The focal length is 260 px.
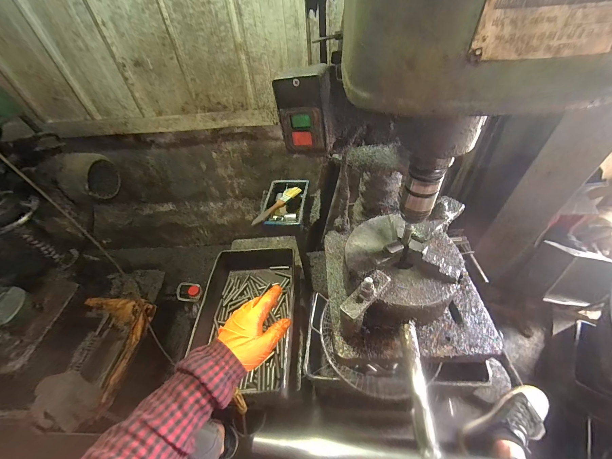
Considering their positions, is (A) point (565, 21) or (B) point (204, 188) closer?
(A) point (565, 21)

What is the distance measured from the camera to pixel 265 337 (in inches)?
16.62

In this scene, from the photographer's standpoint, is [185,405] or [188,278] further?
[188,278]

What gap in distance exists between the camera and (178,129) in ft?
3.940

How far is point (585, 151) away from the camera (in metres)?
0.734

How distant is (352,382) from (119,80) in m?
1.431

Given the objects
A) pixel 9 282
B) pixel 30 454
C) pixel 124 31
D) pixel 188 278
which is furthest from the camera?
pixel 188 278

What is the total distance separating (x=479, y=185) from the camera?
1241mm

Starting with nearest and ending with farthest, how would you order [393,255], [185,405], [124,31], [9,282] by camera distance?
1. [185,405]
2. [393,255]
3. [9,282]
4. [124,31]

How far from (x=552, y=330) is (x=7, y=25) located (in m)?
2.740

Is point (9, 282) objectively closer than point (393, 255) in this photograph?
No

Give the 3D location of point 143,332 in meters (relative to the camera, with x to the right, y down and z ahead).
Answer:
(-0.649, 0.411, 1.026)

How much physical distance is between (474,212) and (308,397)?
1.106 metres

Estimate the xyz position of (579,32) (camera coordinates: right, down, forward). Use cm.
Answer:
(15.4, -11.0, 14.5)

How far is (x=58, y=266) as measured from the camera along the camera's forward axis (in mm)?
932

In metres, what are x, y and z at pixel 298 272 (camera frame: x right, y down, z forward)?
(-0.027, 0.159, 0.961)

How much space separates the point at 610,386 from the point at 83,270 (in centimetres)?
203.9

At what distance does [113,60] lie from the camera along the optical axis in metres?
1.004

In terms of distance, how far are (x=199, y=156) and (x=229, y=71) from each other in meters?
0.475

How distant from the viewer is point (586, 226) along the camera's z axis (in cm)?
144.2

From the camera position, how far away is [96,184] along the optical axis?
93.5 centimetres

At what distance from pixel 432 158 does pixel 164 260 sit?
199.8 cm

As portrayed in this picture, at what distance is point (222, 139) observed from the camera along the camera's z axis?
1288 mm
